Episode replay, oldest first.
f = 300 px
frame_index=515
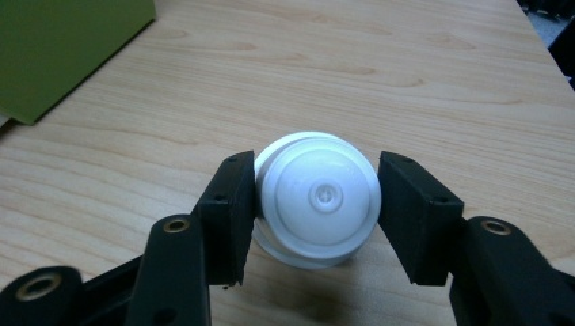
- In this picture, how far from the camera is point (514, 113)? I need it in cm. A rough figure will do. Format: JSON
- {"value_cm": 18}
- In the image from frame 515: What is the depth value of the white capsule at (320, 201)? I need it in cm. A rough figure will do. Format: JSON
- {"value_cm": 8}
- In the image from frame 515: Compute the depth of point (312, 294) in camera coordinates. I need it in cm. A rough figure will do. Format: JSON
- {"value_cm": 11}
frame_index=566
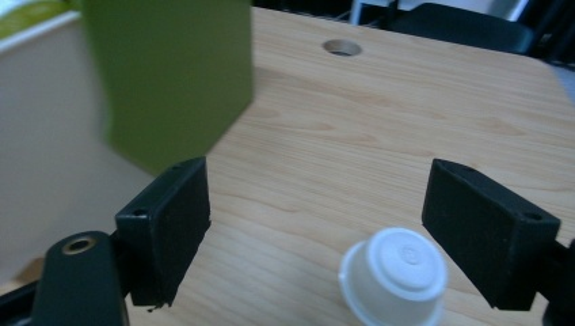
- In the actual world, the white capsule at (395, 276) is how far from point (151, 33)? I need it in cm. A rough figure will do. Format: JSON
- {"value_cm": 16}
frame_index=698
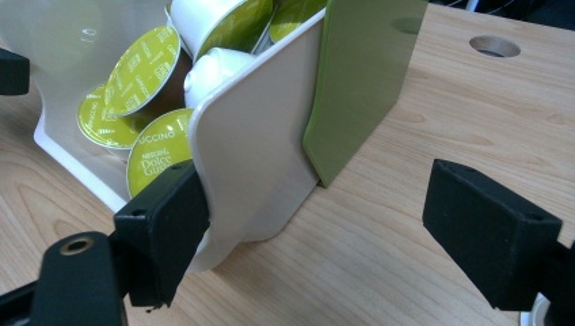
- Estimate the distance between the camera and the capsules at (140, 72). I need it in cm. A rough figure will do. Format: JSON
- {"value_cm": 14}
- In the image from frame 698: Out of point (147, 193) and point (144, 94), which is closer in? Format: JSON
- {"value": "point (147, 193)"}
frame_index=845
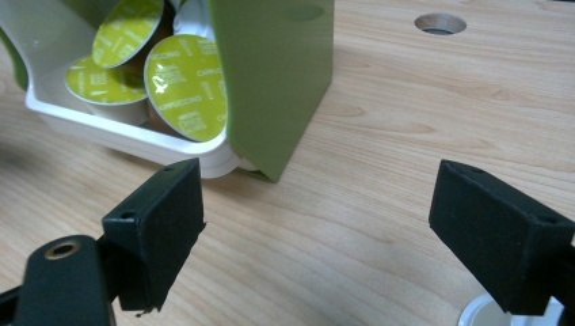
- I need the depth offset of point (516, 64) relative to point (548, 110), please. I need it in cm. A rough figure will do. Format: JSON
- {"value_cm": 4}
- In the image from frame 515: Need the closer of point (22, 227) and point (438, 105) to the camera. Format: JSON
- {"value": "point (22, 227)"}
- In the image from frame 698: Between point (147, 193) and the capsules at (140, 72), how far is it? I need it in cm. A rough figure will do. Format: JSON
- {"value_cm": 10}
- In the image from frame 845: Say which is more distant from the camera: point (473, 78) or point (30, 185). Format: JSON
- {"value": "point (473, 78)"}
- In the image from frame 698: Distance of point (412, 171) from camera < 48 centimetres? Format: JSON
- {"value": true}
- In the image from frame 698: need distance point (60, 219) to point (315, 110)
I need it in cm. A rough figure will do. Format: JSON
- {"value_cm": 18}
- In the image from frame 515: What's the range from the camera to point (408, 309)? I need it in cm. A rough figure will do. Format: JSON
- {"value_cm": 11}
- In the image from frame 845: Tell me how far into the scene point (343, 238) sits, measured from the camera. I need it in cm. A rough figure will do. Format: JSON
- {"value_cm": 16}
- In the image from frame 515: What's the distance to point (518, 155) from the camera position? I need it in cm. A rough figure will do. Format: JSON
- {"value_cm": 16}
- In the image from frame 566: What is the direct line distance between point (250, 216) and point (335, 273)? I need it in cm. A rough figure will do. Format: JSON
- {"value_cm": 6}
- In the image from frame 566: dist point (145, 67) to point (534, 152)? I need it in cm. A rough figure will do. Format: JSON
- {"value_cm": 30}
